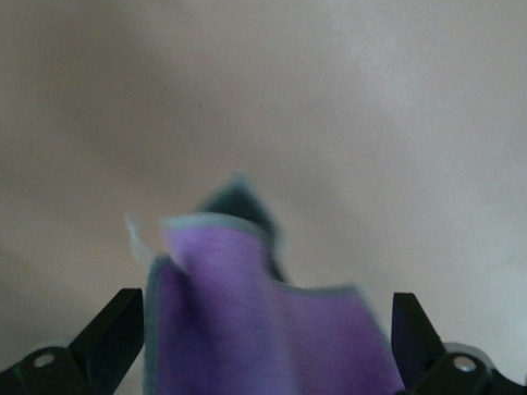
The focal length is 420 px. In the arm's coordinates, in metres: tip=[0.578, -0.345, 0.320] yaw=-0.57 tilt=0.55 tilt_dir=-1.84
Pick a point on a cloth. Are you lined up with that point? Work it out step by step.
Cloth: at (240, 341)
Going straight down, the gripper lands at: (268, 315)
Gap right in the image: about -0.011 m
Gap up in the image: about 0.010 m (measured parallel to the ground, though from here the point appears below the landing spot)
Image right, in the arm's axes = (cos(yaw), sin(yaw)) = (cos(-0.57), sin(-0.57)) = (0.842, -0.540)
Image up, in the arm's axes = (-sin(yaw), cos(yaw)) = (0.540, 0.842)
Move = gap right * image right + gap up * image up = -0.011 * (0.842, -0.540) + 0.010 * (0.540, 0.842) = (-0.004, 0.014) m
New position = tip + move = (0.578, -0.345) + (-0.004, 0.014) = (0.574, -0.331) m
Distance to move = sqrt((-0.004)^2 + 0.014^2) = 0.015 m
Lined up (within 0.02 m)? 0.015 < 0.02, so yes
